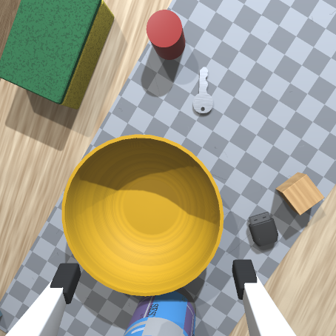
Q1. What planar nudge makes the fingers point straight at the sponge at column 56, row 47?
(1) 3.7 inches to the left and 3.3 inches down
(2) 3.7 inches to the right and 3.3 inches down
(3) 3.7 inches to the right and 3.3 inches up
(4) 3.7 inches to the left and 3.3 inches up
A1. 4

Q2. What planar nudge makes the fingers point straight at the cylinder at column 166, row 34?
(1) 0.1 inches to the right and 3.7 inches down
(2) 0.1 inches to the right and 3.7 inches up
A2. 2

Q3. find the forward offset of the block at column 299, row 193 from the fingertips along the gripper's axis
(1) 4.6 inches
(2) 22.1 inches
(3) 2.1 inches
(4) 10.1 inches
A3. 1

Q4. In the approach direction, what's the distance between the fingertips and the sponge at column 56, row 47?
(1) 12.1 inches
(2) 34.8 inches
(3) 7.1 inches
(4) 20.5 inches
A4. 3

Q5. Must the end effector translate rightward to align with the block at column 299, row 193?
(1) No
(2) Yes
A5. 2

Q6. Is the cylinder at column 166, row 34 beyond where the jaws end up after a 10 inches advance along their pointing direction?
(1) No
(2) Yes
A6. 1

